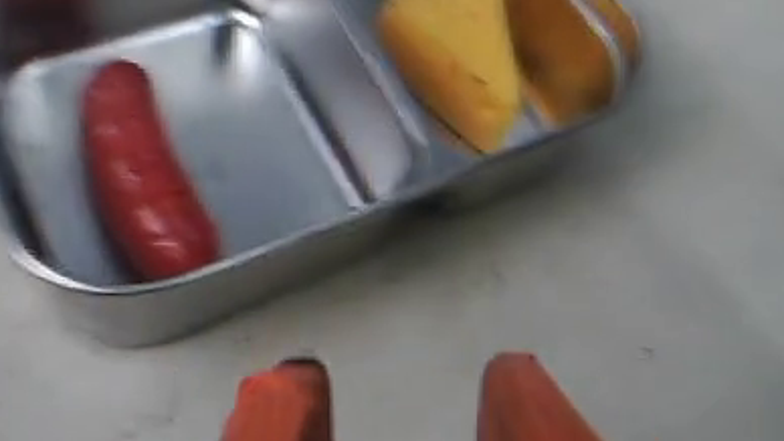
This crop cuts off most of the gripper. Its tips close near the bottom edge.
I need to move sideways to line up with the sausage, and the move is seventy-eight millimetres left.
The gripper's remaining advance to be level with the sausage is one hundred eighty-seven millimetres.
